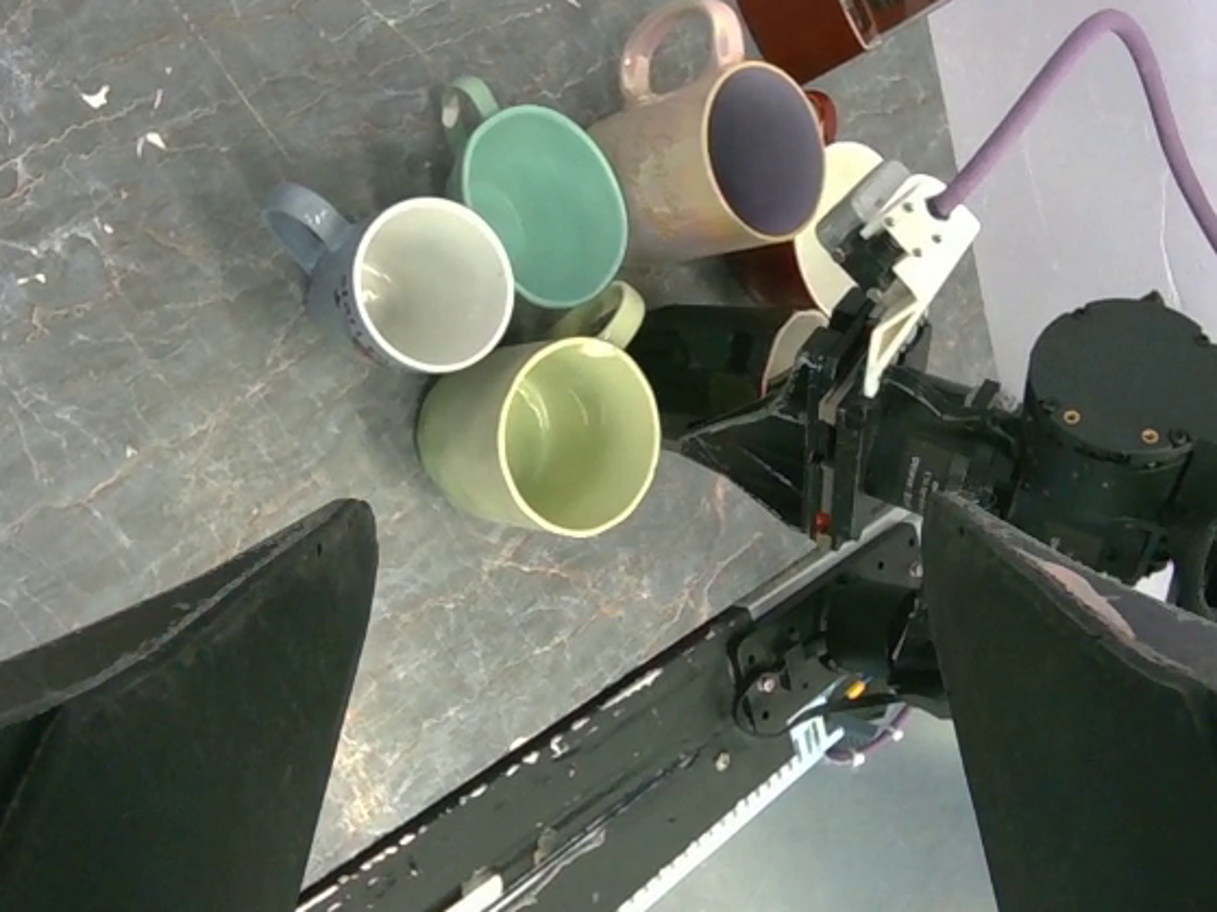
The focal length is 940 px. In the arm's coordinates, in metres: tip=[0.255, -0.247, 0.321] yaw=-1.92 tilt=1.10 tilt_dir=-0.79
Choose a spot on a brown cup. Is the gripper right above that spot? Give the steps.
Brown cup: pixel (819, 233)
Going straight down, the gripper lands at: (172, 480)
Gap right in the image ~ 0.166 m
Gap up in the image ~ 0.088 m
Image right, in the arm's axes = (cos(yaw), sin(yaw)) = (cos(-1.92), sin(-1.92)) = (-0.342, -0.940)
Image up, in the arm's axes = (-sin(yaw), cos(yaw)) = (0.940, -0.342)
Move = gap right * image right + gap up * image up = 0.166 * (-0.342, -0.940) + 0.088 * (0.940, -0.342) = (0.026, -0.186) m
Goal = tip + move = (0.255, -0.247) + (0.026, -0.186) = (0.281, -0.433) m
Length of the move = sqrt(0.026**2 + (-0.186)**2) = 0.188 m
Lined up (within 0.02 m)? 0.188 >= 0.02, so no
